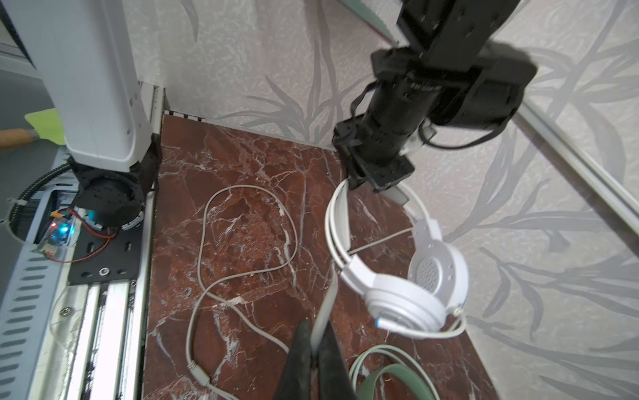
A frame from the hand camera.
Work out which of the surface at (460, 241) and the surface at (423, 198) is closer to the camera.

The surface at (460, 241) sits closer.

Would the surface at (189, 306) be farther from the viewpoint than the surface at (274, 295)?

Nope

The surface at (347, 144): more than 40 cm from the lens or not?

Nope

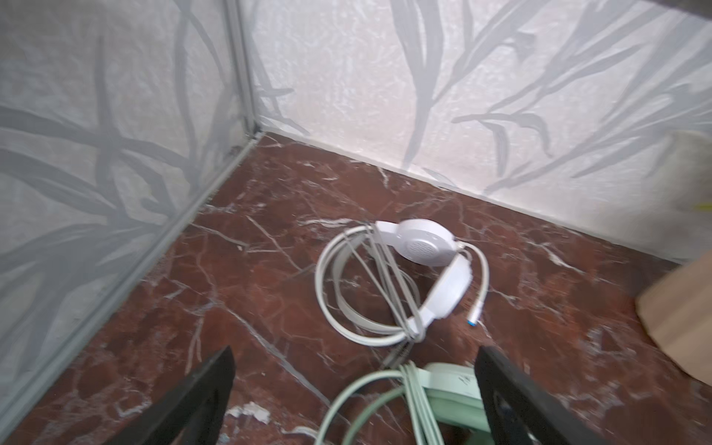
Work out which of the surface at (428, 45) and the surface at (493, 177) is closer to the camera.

The surface at (428, 45) sits closer.

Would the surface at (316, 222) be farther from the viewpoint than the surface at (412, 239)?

Yep

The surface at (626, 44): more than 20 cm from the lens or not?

Yep

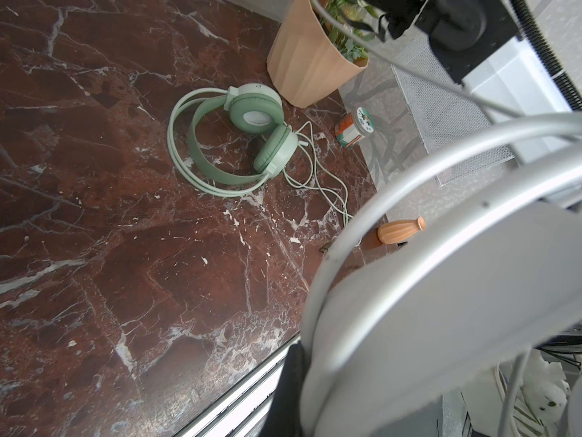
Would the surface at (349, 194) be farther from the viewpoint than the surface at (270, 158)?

Yep

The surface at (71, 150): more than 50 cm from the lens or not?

Nope

